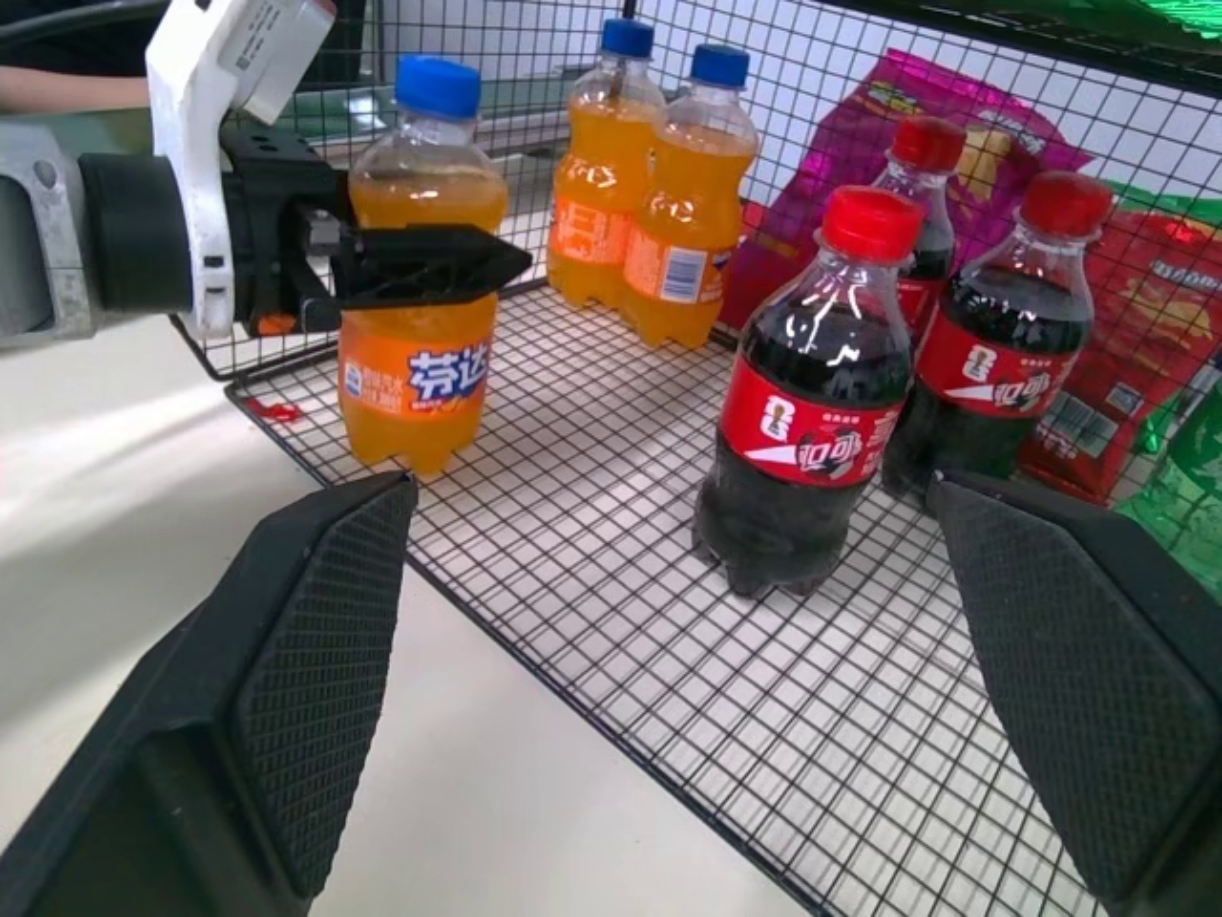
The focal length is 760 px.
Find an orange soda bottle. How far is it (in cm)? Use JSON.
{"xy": [690, 220], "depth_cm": 40.2}
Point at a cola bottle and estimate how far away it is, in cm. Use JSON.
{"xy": [821, 377], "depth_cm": 24.5}
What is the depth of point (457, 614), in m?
0.275
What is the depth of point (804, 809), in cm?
23.6
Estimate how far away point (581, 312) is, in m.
0.473
